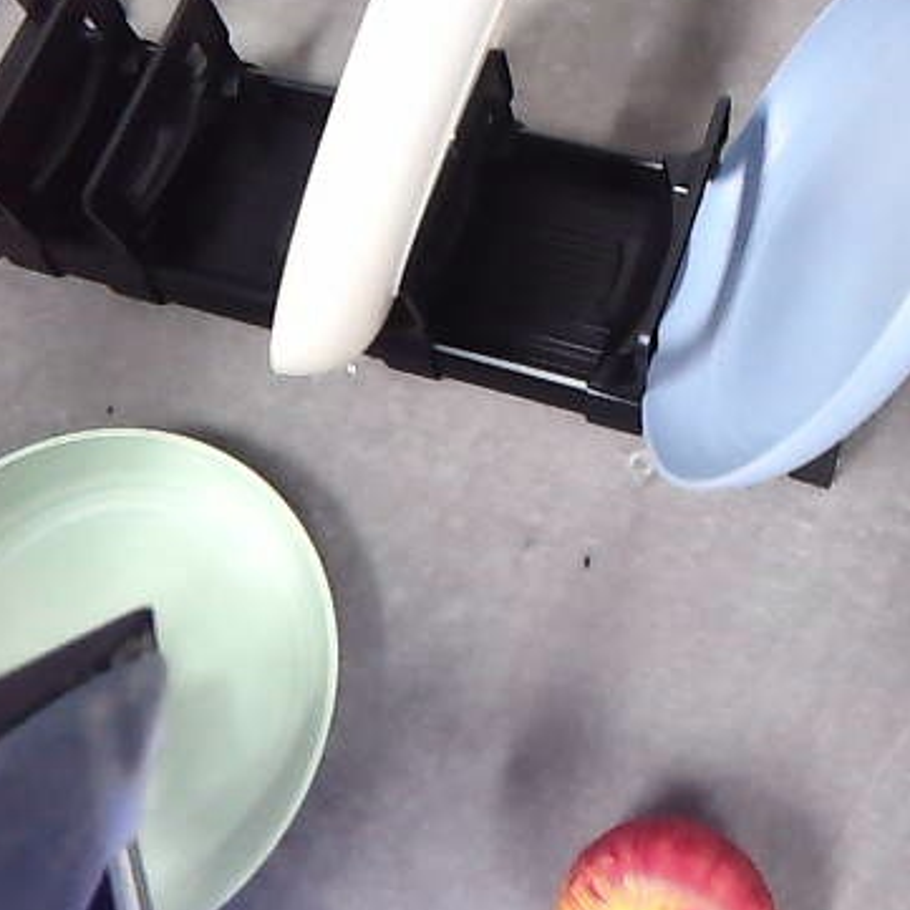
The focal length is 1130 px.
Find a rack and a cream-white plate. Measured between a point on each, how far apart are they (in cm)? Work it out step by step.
Rack: pixel (124, 152), depth ≈ 44.6 cm
Cream-white plate: pixel (404, 86), depth ≈ 30.1 cm
Gap in the image plane ≈ 13.1 cm
Depth gap = 44.6 − 30.1 = 14.5 cm
Total distance = √(gap in the image plane² + depth gap²) = √(13.1² + 14.5²) = 19.5 cm
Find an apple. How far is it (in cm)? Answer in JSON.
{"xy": [669, 893], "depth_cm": 33.7}
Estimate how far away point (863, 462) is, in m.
0.44
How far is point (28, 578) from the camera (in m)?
0.46
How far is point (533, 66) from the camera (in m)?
0.52
